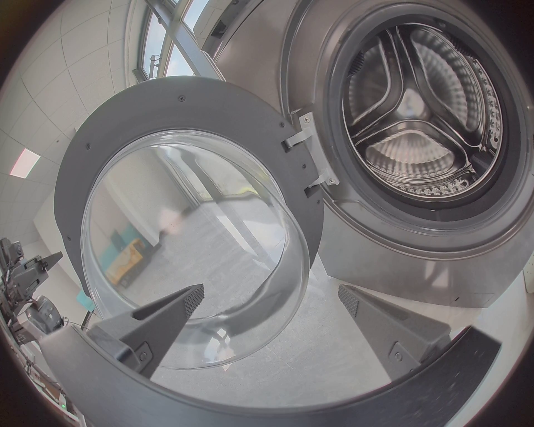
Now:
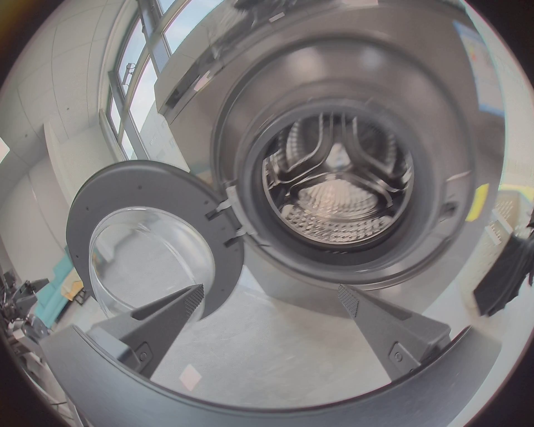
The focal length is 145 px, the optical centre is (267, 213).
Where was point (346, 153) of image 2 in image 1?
[419, 97]
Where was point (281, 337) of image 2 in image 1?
[344, 326]
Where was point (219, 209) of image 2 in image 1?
[295, 141]
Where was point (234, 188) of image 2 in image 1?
[310, 115]
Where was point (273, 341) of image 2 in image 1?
[334, 330]
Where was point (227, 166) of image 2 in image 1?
[304, 84]
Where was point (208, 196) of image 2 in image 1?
[280, 121]
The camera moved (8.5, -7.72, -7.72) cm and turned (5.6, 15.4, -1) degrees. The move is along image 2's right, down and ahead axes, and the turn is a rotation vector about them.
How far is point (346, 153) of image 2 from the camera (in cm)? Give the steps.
Same point in image 1: (419, 97)
Lens distortion: too large to triangulate
Depth ≈ 39.2 cm
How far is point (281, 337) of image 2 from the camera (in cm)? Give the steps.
Same point in image 1: (344, 326)
Lens distortion: too large to triangulate
Depth ≈ 43.3 cm
